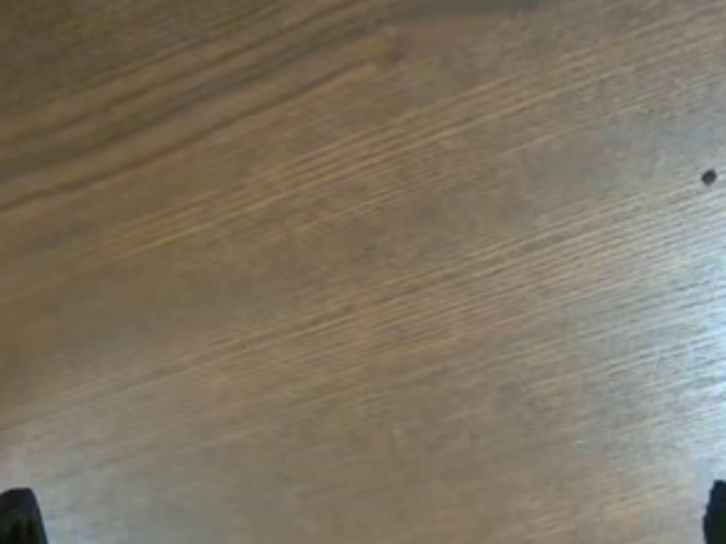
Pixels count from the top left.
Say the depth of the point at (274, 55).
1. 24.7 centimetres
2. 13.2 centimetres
1.

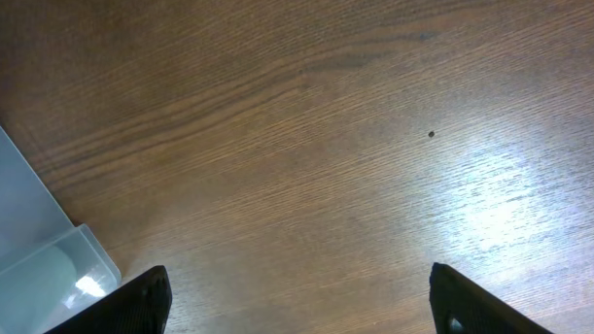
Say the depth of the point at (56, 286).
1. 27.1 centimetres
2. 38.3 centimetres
1.

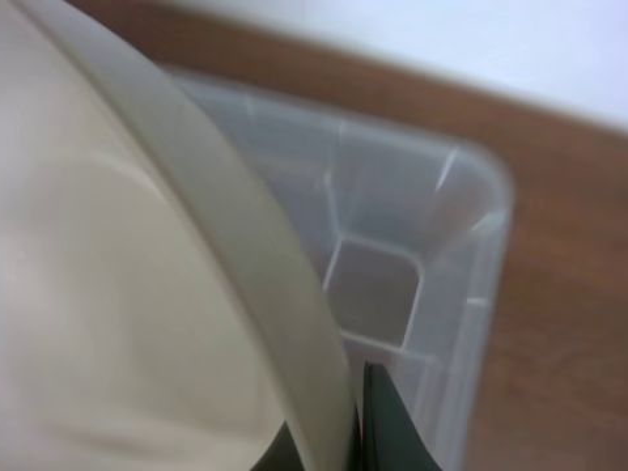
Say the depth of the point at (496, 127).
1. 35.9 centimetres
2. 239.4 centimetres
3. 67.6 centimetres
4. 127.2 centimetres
1.

